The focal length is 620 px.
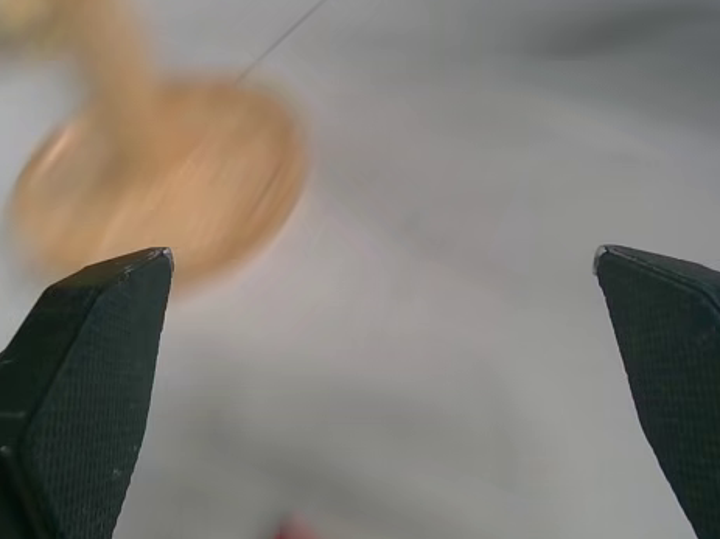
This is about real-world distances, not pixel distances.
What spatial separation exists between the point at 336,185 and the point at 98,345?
0.683 feet

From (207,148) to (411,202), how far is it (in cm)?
10.2

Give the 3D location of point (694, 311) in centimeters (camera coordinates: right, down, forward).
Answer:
(4.1, 0.5, 7.8)

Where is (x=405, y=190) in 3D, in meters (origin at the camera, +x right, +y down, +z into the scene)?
(0.019, -0.035, 0.266)

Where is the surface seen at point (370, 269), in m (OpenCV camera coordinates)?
(0.004, 0.000, 0.241)

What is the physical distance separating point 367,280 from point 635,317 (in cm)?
14.9

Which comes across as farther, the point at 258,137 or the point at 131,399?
the point at 258,137

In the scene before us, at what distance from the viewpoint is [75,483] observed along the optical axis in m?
0.066

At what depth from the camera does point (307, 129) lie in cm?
30.0

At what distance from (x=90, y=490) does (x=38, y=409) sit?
0.050 feet

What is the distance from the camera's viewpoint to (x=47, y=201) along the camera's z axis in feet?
0.910

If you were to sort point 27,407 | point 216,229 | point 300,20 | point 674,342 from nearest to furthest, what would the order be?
1. point 27,407
2. point 674,342
3. point 216,229
4. point 300,20

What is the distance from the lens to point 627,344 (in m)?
0.095

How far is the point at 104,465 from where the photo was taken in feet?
0.240

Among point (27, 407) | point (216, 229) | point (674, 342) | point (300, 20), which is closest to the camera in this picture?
point (27, 407)

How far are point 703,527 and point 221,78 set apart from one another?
32.0 centimetres

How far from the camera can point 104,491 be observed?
0.240 feet

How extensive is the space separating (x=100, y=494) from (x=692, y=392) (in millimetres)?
73

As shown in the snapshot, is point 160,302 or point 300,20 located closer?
point 160,302

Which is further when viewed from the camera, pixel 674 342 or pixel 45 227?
pixel 45 227

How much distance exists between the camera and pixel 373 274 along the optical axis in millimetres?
239

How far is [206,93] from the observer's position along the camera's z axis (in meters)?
0.315

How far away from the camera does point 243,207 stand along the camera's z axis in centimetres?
26.1
